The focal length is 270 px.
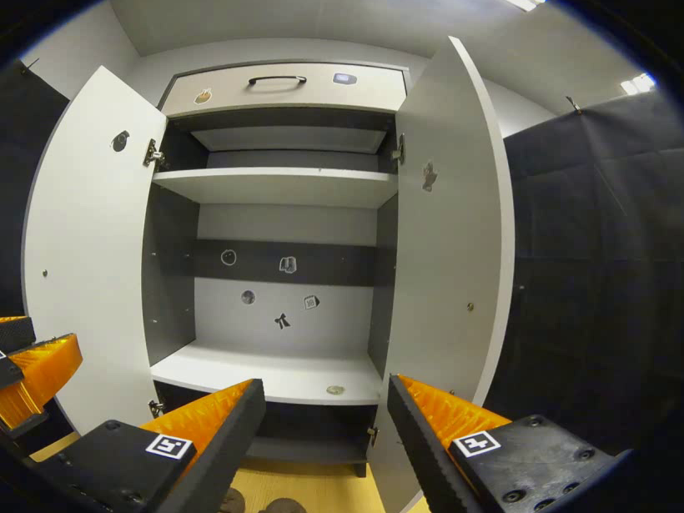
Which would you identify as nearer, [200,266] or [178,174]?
[178,174]

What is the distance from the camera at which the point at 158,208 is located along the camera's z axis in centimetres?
46.3

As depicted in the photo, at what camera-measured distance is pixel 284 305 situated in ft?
2.315

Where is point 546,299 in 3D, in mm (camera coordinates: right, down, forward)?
(789, 179, 792)

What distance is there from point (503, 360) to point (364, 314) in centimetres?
77.9

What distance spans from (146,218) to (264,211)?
1.121 feet

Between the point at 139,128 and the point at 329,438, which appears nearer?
the point at 139,128

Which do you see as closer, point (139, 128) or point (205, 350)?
point (139, 128)

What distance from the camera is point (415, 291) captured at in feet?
1.174

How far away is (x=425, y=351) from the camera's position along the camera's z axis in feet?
0.977

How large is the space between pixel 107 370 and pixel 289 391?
33.9 cm

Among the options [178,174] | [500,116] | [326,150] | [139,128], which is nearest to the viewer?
[139,128]

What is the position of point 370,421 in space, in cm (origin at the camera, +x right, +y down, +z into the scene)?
(6.8, 39.3, 46.2)

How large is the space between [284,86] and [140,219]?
15.87 inches

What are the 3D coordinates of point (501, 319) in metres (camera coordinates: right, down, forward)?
(0.129, 0.056, 0.183)

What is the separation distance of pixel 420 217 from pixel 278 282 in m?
0.470

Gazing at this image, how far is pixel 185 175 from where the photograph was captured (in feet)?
1.378

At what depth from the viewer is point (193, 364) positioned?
0.493 m

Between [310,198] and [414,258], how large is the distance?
34.5 centimetres

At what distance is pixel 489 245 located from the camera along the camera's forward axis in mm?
200

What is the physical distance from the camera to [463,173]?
240 mm

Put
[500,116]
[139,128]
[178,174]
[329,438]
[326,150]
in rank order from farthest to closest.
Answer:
[500,116] > [326,150] > [329,438] > [178,174] > [139,128]

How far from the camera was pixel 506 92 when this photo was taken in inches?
54.52
